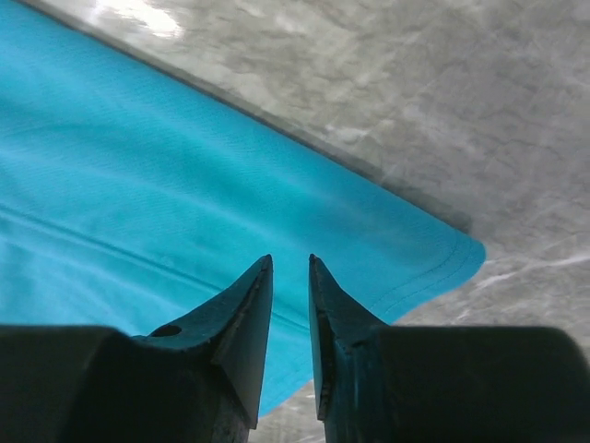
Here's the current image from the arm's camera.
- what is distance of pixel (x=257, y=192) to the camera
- The z-distance from the camera to pixel (x=257, y=192) is 16.9 centimetres.
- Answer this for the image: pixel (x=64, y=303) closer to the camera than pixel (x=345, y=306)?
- no
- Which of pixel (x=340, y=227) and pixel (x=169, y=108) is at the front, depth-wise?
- Between pixel (x=340, y=227) and pixel (x=169, y=108), the one that comes first in depth is pixel (x=169, y=108).
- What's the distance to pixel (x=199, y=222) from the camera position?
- The z-distance from the camera to pixel (x=199, y=222) is 18.5 centimetres.
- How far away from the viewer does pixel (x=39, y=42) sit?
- From where the picture was taken, pixel (x=39, y=42) is about 13.2 centimetres away.
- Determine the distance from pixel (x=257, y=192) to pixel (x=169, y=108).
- Measured in 3D, the distance from pixel (x=257, y=192) to pixel (x=169, y=108) is 5.2 centimetres.
